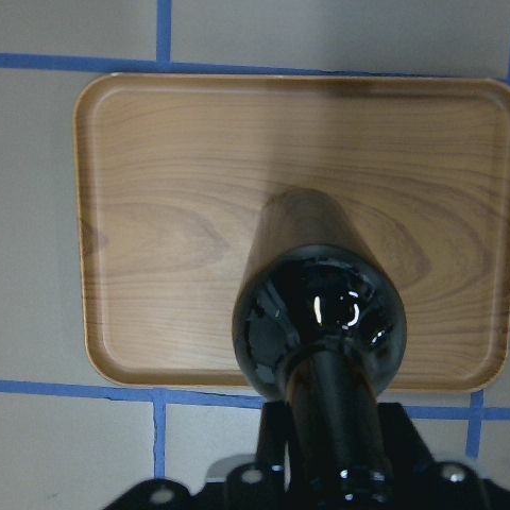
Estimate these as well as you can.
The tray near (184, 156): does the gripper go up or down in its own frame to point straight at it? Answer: It's up.
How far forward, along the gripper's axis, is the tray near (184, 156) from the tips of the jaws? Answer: 19.9cm ahead.
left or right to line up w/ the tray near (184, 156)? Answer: The answer is left.
